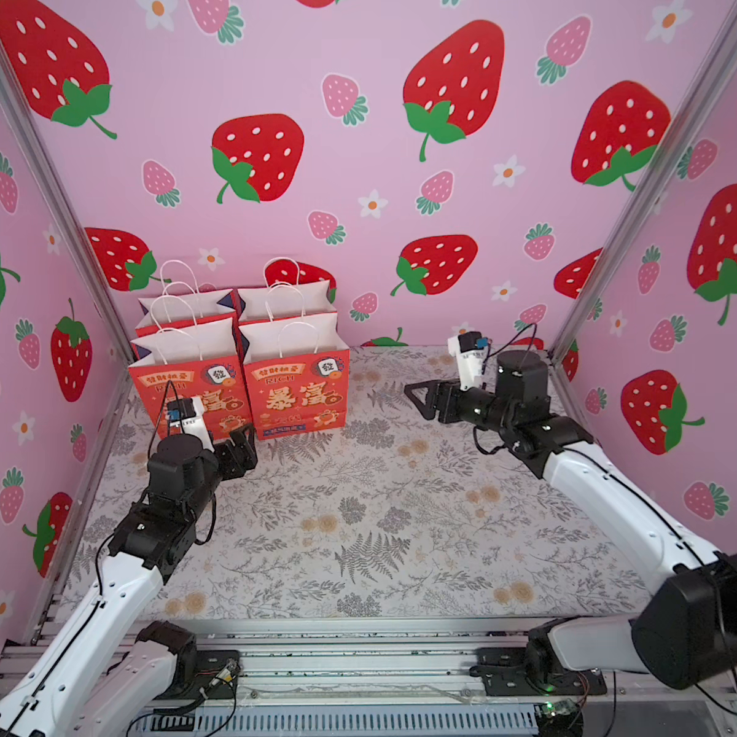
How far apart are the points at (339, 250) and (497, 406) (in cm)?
55.5
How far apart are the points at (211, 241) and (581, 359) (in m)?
0.981
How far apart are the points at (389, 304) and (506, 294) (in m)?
0.297
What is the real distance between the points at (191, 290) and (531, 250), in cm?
77.4
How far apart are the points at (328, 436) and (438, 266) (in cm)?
48.7
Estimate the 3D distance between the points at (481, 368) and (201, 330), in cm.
55.4
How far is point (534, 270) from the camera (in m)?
1.080
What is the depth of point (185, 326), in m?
0.911
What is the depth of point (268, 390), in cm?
92.8
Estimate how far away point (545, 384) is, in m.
0.613
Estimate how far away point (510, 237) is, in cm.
102.2
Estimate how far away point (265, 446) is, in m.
1.050
